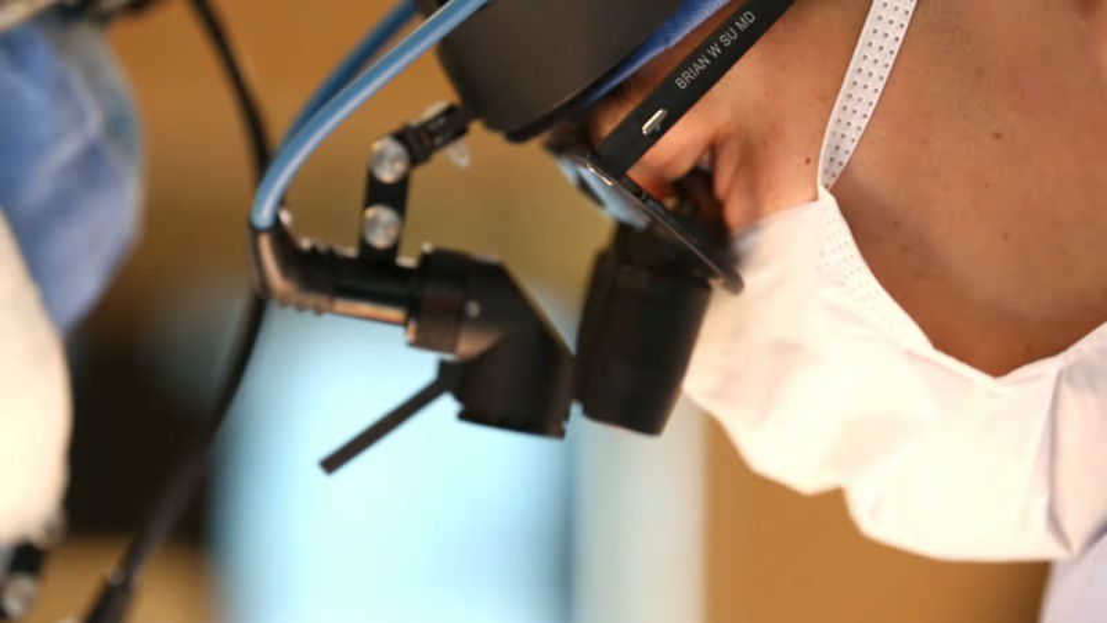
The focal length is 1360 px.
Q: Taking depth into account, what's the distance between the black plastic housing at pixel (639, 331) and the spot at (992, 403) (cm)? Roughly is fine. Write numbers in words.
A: Eight centimetres.
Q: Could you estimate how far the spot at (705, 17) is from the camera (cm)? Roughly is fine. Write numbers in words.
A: Twenty-nine centimetres.
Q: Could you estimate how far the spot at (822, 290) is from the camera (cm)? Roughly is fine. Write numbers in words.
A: Thirty centimetres.
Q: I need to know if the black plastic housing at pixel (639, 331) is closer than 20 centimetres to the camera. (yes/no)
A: No.
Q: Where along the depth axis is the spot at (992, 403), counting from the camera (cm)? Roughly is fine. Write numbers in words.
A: Thirty-one centimetres.
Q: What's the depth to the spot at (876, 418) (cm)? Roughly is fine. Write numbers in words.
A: Thirty-two centimetres.
